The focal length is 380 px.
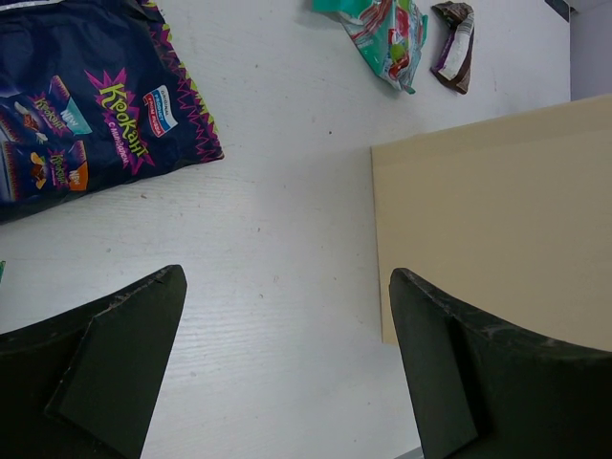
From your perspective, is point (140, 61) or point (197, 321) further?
point (197, 321)

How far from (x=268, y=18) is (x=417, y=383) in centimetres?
31.7

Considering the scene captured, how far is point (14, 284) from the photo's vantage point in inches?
8.64

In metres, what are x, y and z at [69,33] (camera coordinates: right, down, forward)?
(-0.118, -0.103, 0.191)

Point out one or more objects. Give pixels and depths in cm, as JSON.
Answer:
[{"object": "chip bag", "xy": [87, 115], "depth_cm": 20.4}]

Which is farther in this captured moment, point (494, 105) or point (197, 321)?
point (494, 105)

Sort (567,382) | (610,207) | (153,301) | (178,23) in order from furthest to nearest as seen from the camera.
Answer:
(178,23), (610,207), (153,301), (567,382)

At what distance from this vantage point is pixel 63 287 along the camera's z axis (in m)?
0.234

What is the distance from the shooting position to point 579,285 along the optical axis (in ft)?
0.822

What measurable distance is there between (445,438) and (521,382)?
0.043 metres

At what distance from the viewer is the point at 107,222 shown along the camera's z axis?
0.249m

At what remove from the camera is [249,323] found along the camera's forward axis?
308mm

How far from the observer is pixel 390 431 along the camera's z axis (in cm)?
40.3

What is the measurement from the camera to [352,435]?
37.2 centimetres

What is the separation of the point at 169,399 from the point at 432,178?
281 mm

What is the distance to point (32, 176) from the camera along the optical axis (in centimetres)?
19.4

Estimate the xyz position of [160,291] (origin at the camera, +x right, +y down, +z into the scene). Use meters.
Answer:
(-0.047, 0.020, 0.127)

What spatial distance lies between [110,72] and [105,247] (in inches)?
4.32
